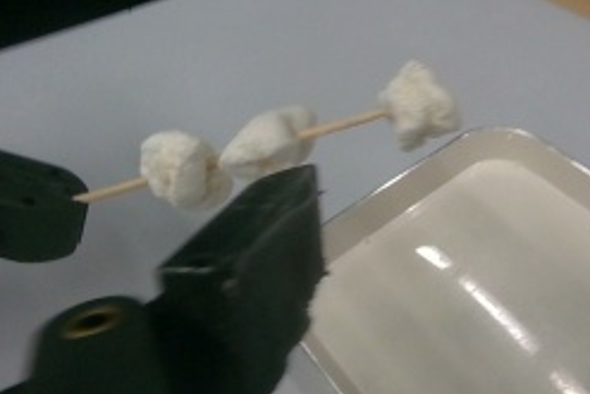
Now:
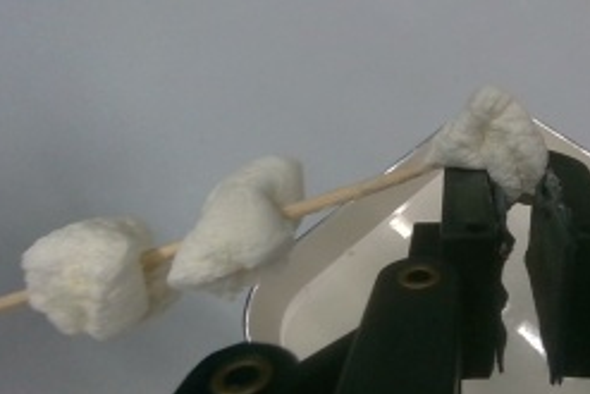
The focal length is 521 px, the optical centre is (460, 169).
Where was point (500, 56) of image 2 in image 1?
[514, 85]
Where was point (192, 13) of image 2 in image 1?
[257, 48]
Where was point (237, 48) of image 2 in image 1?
[291, 77]
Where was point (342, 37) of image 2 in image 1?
[379, 68]
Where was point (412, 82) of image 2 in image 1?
hidden
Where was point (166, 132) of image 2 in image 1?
[228, 142]
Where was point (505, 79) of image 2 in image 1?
[516, 105]
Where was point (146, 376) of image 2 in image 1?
hidden
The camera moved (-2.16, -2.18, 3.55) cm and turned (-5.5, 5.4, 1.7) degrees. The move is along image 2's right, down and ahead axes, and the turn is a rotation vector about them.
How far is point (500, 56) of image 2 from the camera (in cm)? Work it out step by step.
In image 1: (514, 85)
Lens distortion: small
With the camera's turn undone = (514, 85) rotated by (5.5, -5.4, -1.7) degrees = (462, 32)
Shift in x = 462 − 500 = -38 px
Pixels from centre = 462 − 460 = 2 px
Depth = (focal length × move right − pixels from centre × move ahead) ÷ shift = (521 × (-2.16) − 2 × 3.55) ÷ (-38) = (-1125.36 − 7.1) ÷ (-38) = -1132.46 ÷ (-38) = 29.8 cm
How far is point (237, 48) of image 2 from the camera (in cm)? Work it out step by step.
In image 1: (291, 77)
Lens distortion: small
With the camera's turn undone = (291, 77) rotated by (5.5, -5.4, -1.7) degrees = (227, 26)
Shift in y = 26 − 48 = -22 px
Pixels from centre = 26 − 169 = -143 px
Depth = (focal length × move down − pixels from centre × move ahead) ÷ shift = (521 × (-2.18) − (-143) × 3.55) ÷ (-22) = (-1135.78 − (-507.65)) ÷ (-22) = -628.13 ÷ (-22) = 28.6 cm
